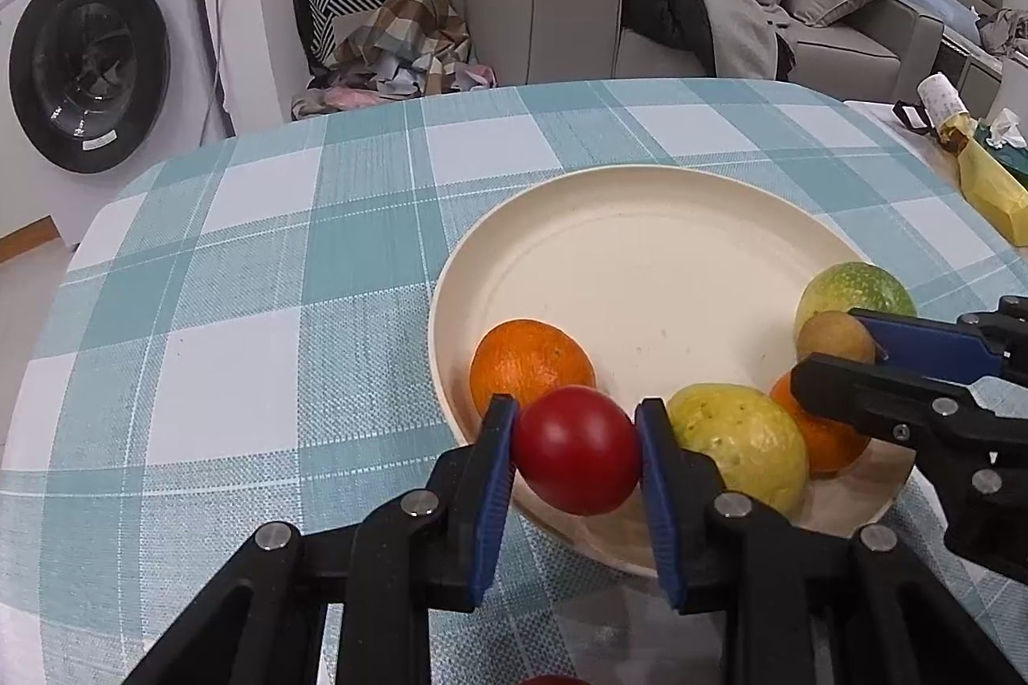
width of the red tomato seen at 574,447 (cm): 3
deeper of the red tomato seen at 574,447 and the cream plate: cream plate
the yellow bag camera distance (cm): 45
